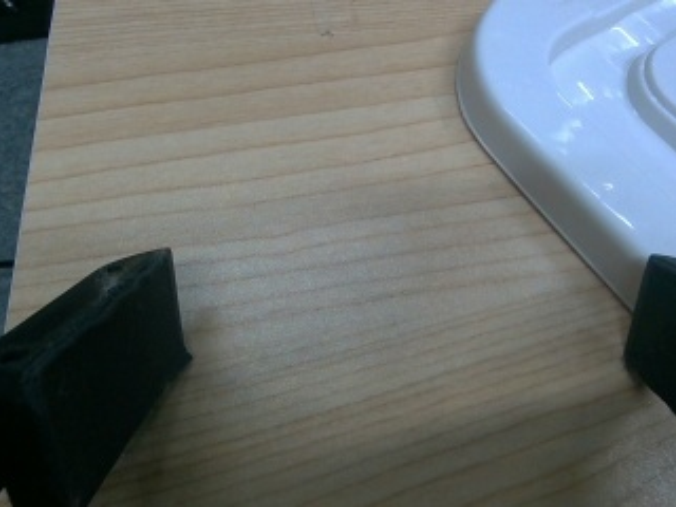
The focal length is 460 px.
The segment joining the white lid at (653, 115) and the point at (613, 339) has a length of 6.1 cm.
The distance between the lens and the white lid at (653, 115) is 11.4 cm.
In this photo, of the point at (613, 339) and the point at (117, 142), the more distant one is the point at (117, 142).
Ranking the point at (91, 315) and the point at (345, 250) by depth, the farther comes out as the point at (345, 250).
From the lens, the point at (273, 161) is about 12.1 cm away.
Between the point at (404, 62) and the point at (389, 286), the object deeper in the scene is the point at (404, 62).
